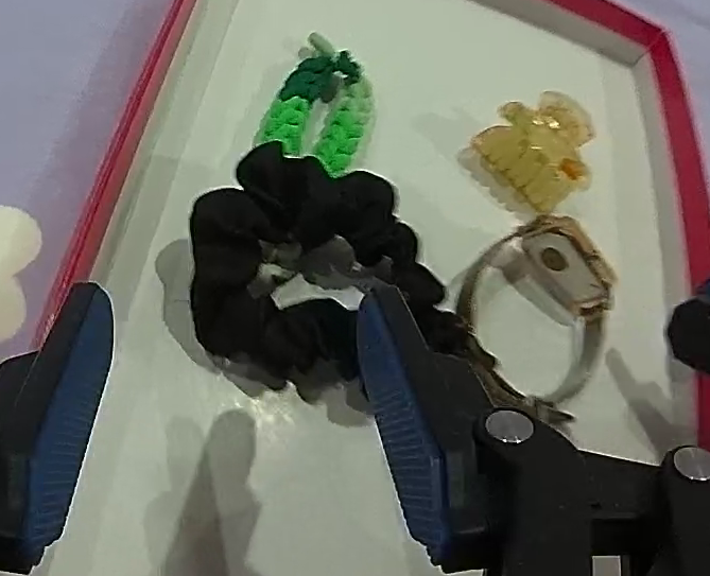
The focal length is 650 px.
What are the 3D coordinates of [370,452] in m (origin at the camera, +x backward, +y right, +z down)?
(-0.185, 0.006, 0.047)

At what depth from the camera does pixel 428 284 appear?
191 millimetres

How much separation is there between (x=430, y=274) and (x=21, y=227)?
11.7 centimetres

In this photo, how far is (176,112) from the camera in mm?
198

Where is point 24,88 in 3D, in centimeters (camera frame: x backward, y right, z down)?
(-17.3, -10.0, -5.8)

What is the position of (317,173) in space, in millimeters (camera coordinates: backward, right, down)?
(-173, -10, -30)

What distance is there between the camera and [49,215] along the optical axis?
167 mm

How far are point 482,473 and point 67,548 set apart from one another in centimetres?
11.6

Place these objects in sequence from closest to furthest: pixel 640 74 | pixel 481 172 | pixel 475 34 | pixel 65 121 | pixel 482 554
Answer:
pixel 482 554
pixel 65 121
pixel 481 172
pixel 475 34
pixel 640 74

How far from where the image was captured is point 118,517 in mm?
154

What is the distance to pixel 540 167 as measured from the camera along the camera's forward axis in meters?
0.219

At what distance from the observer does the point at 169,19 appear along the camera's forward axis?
17.9 centimetres

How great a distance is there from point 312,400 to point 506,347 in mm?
69

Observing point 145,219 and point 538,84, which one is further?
point 538,84

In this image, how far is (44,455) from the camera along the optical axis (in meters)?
0.081

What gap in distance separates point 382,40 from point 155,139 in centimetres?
10.2

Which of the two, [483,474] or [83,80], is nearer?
[483,474]

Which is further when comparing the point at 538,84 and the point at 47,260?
the point at 538,84

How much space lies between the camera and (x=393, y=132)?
0.746 feet

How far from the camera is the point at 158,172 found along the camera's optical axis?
0.189 meters

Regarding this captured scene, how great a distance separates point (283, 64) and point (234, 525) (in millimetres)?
153

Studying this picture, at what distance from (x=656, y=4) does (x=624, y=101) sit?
83 millimetres

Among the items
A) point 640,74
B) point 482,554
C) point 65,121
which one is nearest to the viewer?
point 482,554
